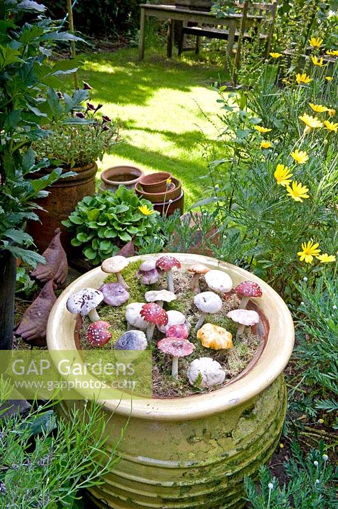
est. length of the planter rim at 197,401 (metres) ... 0.5
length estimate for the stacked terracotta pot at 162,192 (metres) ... 0.2
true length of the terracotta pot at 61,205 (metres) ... 0.3
